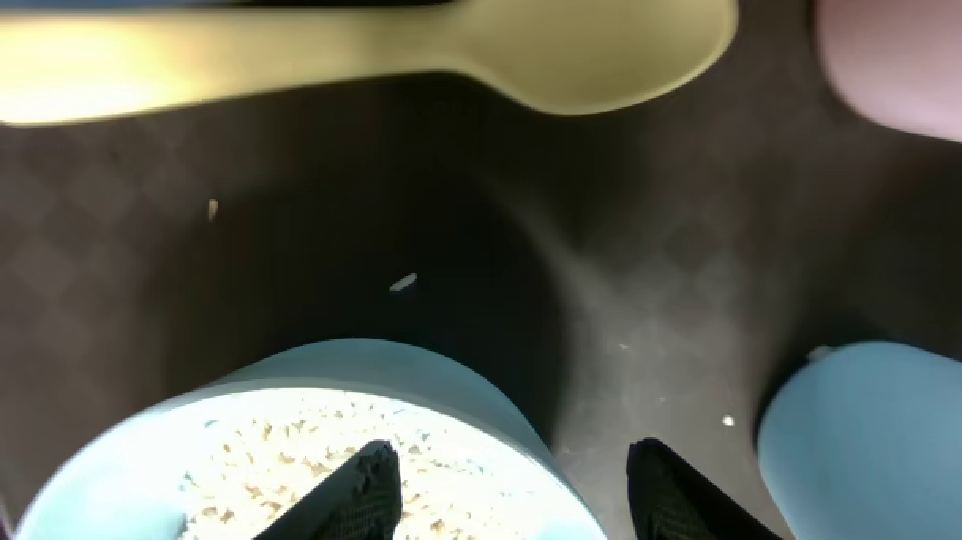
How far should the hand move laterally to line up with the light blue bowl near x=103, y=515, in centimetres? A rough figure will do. To line the gripper up with the light blue bowl near x=103, y=515, it needs to move 9 centimetres left.
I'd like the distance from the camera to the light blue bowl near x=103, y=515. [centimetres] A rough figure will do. The depth of the light blue bowl near x=103, y=515 is 11 centimetres.
